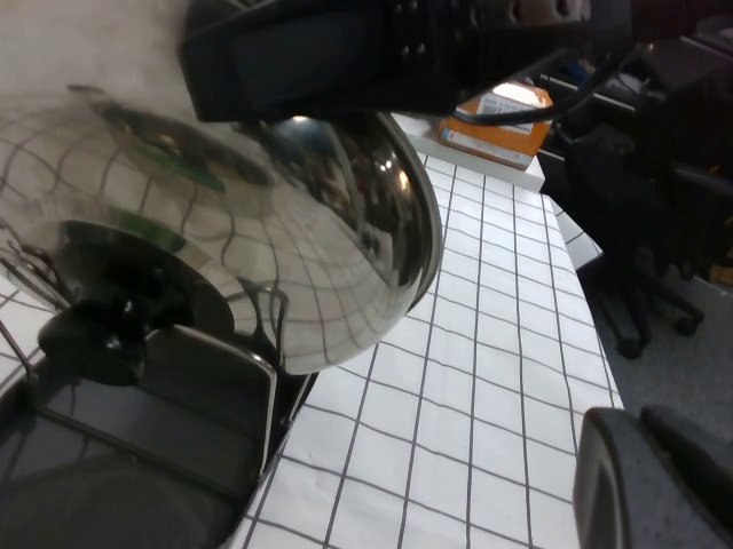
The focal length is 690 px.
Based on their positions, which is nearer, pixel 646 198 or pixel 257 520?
pixel 257 520

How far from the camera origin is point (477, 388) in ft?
1.901

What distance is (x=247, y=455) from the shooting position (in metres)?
0.443

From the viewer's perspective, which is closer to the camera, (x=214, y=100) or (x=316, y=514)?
(x=214, y=100)

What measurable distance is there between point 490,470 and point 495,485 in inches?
0.52

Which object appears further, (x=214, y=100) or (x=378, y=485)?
(x=378, y=485)

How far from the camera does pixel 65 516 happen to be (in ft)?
1.271

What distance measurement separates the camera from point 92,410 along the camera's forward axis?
44.2 cm

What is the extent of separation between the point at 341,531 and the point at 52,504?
16.4 cm

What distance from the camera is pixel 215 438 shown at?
44.8 centimetres

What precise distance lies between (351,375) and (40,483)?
0.230 meters

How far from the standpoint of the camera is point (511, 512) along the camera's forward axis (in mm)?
471

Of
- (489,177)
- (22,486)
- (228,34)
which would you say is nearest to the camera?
(228,34)

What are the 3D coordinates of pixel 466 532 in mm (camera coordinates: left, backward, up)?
(-67, -447, -155)

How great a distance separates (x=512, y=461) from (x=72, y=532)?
0.985 ft

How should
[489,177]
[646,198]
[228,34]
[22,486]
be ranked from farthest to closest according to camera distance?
[646,198] > [489,177] > [22,486] > [228,34]

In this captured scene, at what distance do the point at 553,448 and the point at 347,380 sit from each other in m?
0.169

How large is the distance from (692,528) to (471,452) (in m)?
0.447

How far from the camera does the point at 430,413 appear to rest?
533 mm

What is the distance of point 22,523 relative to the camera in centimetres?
37.6

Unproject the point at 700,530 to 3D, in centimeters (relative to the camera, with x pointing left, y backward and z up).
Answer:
(-3.7, -7.6, -2.6)

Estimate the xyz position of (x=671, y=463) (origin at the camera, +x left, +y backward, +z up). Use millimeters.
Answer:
(-41, -92, -23)

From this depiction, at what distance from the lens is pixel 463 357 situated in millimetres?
612
